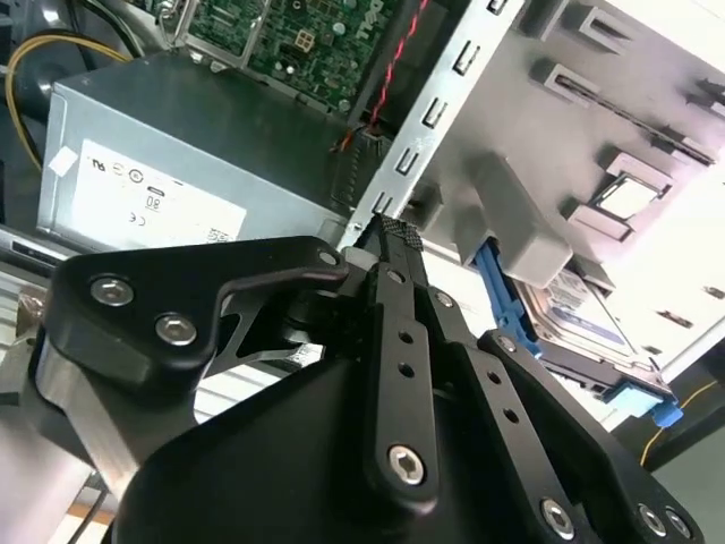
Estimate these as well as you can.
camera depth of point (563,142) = 13 in
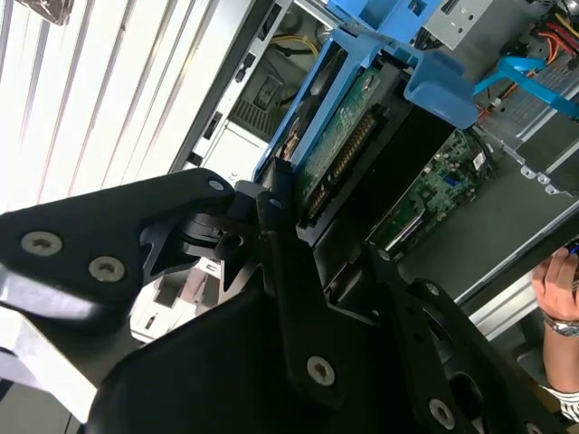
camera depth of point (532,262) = 14 in
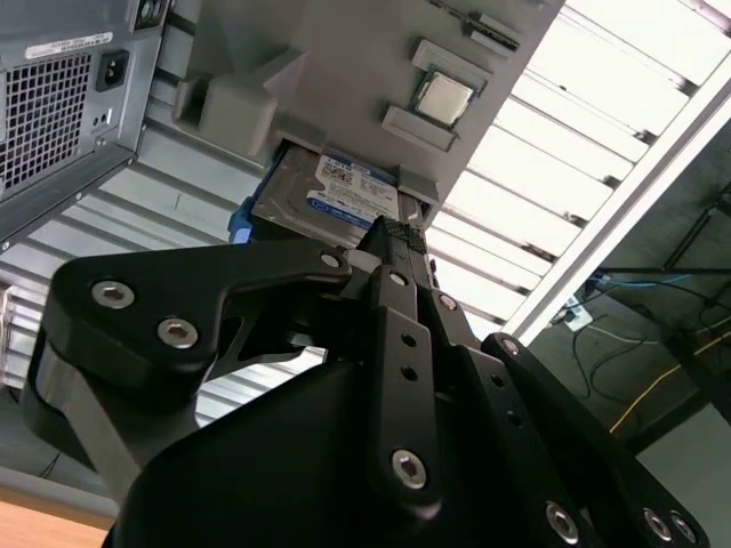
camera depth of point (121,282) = 3 in
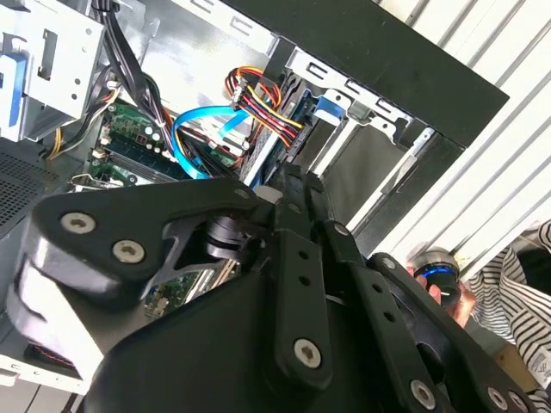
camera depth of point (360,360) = 3 in
